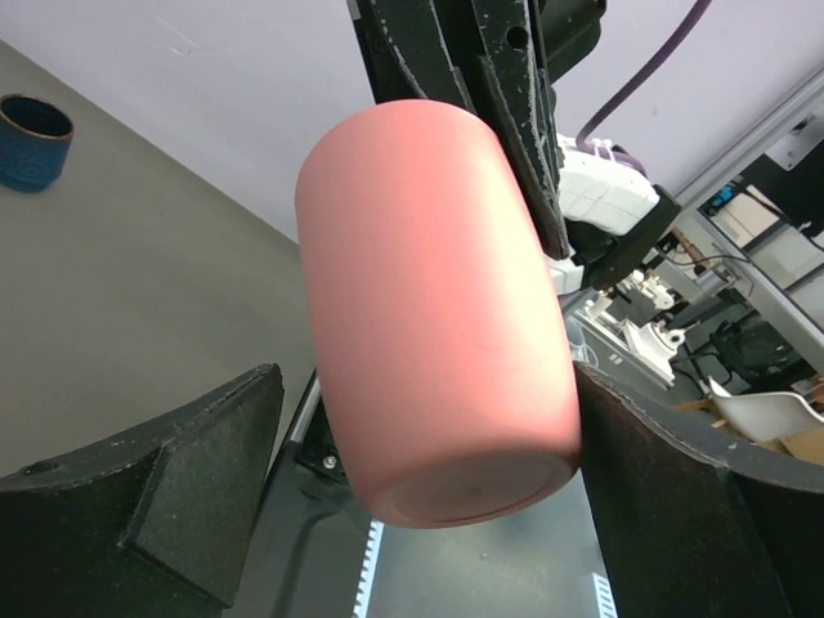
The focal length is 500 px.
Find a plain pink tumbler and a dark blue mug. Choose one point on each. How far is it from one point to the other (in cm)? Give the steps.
Plain pink tumbler: at (444, 367), depth ≈ 10.4 cm
Dark blue mug: at (35, 131), depth ≈ 52.0 cm
Difference across the image ≈ 45.2 cm
Depth difference = 52.0 - 10.4 = 41.6 cm
Total distance = √(difference across the image² + depth difference²) = √(45.2² + 41.6²) = 61.4 cm
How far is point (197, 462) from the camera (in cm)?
9.5
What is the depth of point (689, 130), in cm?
69.0
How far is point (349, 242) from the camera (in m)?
0.12
